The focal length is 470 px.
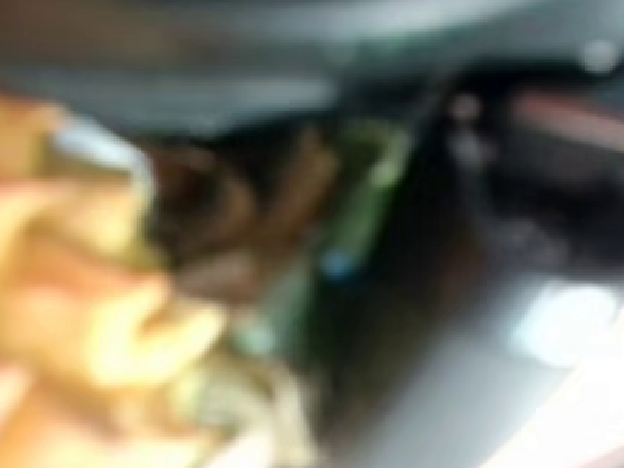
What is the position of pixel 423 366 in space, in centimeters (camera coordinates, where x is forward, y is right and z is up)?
(5.8, 1.4, -1.7)

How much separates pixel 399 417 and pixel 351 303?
0.018 m

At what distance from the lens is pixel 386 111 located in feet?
0.233

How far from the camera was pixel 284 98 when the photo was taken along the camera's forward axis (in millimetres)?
69

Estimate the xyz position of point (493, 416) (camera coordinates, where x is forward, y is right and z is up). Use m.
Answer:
(0.059, 0.024, -0.024)

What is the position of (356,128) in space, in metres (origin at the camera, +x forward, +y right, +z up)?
(0.073, 0.007, 0.015)

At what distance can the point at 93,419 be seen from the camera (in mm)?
58

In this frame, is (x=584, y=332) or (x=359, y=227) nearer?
(x=584, y=332)

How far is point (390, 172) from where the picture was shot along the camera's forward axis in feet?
0.237

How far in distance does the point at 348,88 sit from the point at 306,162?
1.4 centimetres

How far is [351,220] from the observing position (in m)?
0.082

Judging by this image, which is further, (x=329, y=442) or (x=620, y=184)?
(x=329, y=442)

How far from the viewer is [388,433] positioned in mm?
65

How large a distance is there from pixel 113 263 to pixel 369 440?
45 millimetres

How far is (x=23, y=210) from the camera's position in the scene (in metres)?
0.056

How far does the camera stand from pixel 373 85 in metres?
0.068

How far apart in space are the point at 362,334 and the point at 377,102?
0.033 m

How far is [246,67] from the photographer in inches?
2.62

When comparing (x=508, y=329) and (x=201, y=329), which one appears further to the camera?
(x=201, y=329)

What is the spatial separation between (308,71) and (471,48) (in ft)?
0.070

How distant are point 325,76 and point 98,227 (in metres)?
0.036
